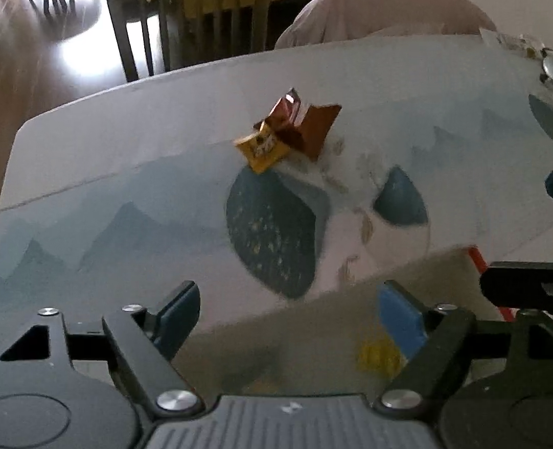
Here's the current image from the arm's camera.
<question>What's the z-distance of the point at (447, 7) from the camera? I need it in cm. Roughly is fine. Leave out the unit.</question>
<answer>73</answer>
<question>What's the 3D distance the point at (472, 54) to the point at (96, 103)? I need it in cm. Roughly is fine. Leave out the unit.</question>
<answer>72</answer>
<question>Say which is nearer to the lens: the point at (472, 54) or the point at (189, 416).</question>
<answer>point at (189, 416)</answer>
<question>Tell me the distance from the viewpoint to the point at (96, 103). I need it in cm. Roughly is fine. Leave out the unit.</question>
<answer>53</answer>
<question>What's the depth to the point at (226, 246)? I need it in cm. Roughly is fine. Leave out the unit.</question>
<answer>42</answer>
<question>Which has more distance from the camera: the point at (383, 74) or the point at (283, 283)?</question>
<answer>point at (383, 74)</answer>
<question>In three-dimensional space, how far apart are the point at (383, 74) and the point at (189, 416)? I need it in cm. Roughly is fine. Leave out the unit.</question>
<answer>63</answer>
